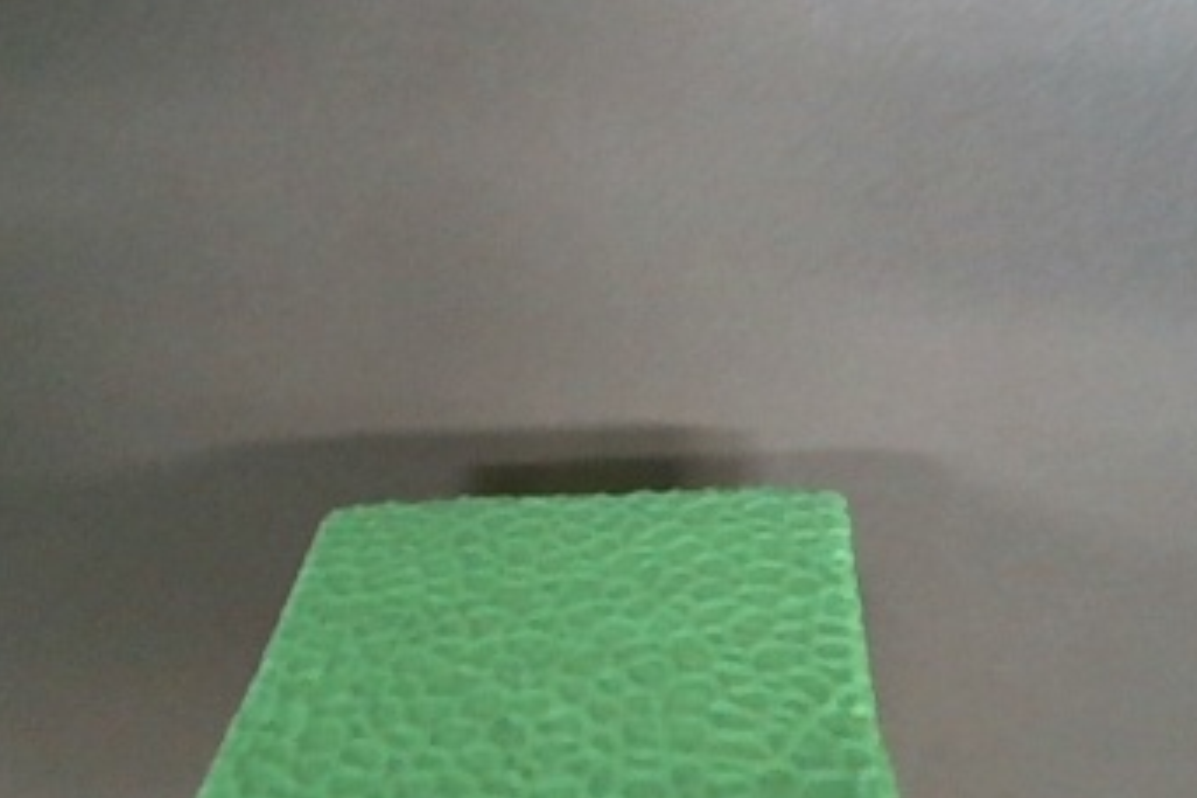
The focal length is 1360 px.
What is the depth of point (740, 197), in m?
0.170
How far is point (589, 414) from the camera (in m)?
0.180
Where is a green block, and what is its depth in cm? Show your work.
Pixel: (558, 736)
Opposite edges: (221, 747), (879, 743)
Size in the image = √((879 - 221)² + (747 - 743)²) = 658 px
Actual size ≈ 5.6 cm
Distance from the camera = focal length · actual size / size in the image = 1360 · 5.6 / 658 = 11.6 cm
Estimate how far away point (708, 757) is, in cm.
11.1
